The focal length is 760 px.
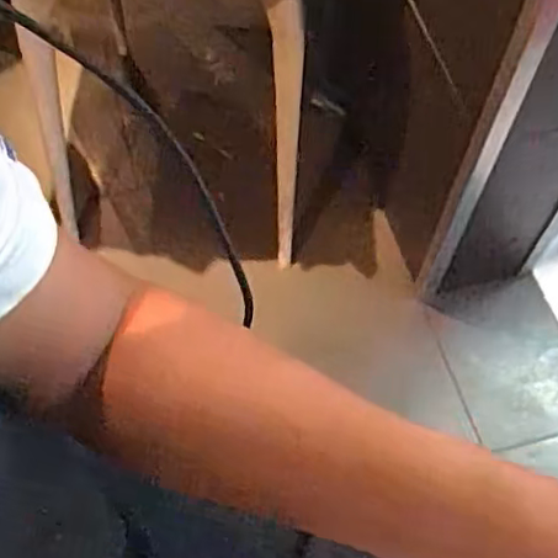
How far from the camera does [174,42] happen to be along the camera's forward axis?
5.338 ft

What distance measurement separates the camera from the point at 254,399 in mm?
336

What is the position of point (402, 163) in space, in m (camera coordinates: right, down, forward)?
(0.256, -0.242, 1.608)

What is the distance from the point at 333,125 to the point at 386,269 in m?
0.415

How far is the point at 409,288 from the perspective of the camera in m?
1.319

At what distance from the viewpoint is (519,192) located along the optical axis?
1222mm

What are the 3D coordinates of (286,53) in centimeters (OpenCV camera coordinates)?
(0.9, -30.1, 102.1)

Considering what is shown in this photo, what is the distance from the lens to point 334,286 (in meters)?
1.351

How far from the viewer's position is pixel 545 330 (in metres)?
1.258

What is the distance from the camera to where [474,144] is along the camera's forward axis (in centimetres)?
96.6

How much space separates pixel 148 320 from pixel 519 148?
93.5cm

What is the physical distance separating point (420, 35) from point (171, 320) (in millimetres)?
1071

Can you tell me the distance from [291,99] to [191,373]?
802 millimetres

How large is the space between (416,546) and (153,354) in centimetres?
14.4

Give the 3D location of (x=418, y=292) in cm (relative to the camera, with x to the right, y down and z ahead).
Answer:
(23.9, 2.4, 132.1)

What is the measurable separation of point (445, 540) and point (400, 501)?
2.1 cm

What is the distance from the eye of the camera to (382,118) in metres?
1.536

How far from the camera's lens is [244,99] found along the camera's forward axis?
1512 mm
